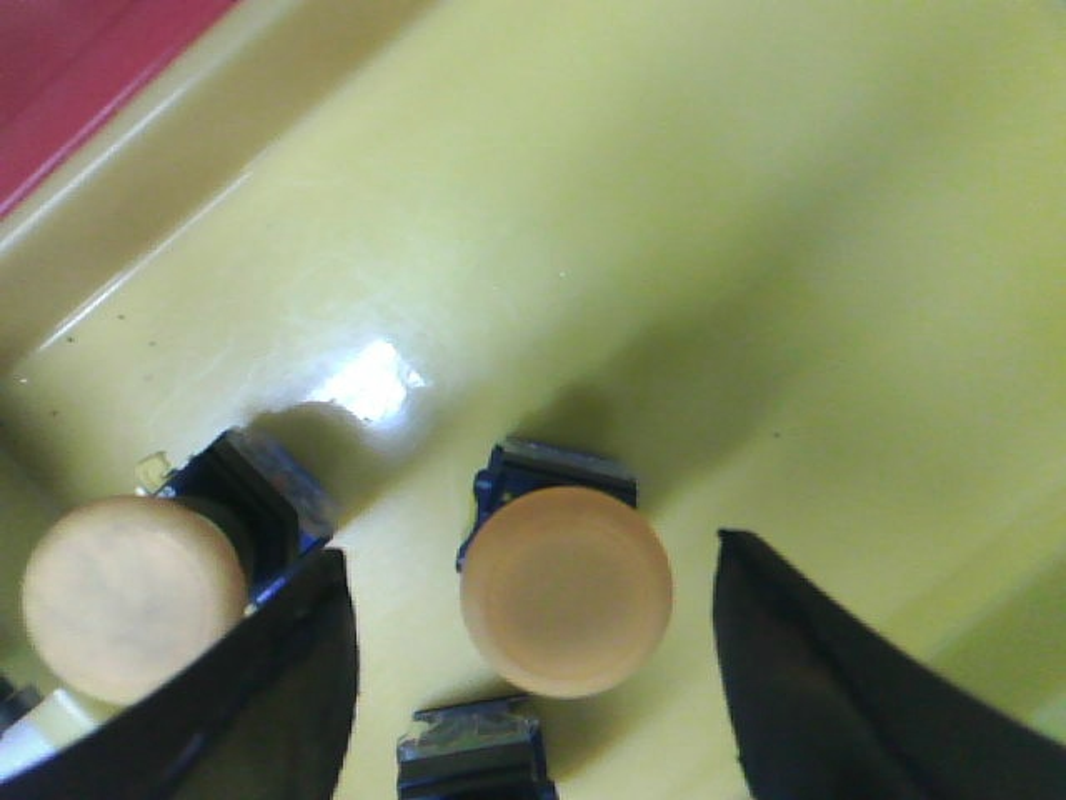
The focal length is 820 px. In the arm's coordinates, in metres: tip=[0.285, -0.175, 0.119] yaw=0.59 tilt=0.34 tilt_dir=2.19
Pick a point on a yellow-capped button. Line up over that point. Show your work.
Yellow-capped button: at (567, 587)
Spot straight below the gripper: (549, 554)
Offset right in the image ≈ 0.003 m
Offset up in the image ≈ -0.006 m
Image right, in the arm's axes = (cos(yaw), sin(yaw)) = (cos(0.59), sin(0.59)) = (0.831, 0.556)
Image up, in the arm's axes = (-sin(yaw), cos(yaw)) = (-0.556, 0.831)
Move = offset right · image right + offset up · image up = 0.003 · (0.831, 0.556) + (-0.006) · (-0.556, 0.831) = (0.006, -0.003) m
Target = tip + move = (0.285, -0.175) + (0.006, -0.003) = (0.291, -0.178) m
Distance to move = √(0.006² + (-0.003)²) = 0.007 m
Already lined up (within 0.02 m)? 0.007 < 0.02, so yes
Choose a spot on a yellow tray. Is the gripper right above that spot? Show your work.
Yellow tray: at (717, 219)
Spot straight below the gripper: (549, 554)
Offset right in the image ≈ 0.046 m
Offset up in the image ≈ 0.071 m
Image right, in the arm's axes = (cos(yaw), sin(yaw)) = (cos(0.59), sin(0.59)) = (0.831, 0.556)
Image up, in the arm's axes = (-sin(yaw), cos(yaw)) = (-0.556, 0.831)
Move = offset right · image right + offset up · image up = 0.046 · (0.831, 0.556) + 0.071 · (-0.556, 0.831) = (-0.001, 0.085) m
Target = tip + move = (0.285, -0.175) + (-0.001, 0.085) = (0.284, -0.090) m
Distance to move = √((-0.001)² + 0.085²) = 0.085 m
Lined up (within 0.02 m)? 0.085 ≥ 0.02, so no
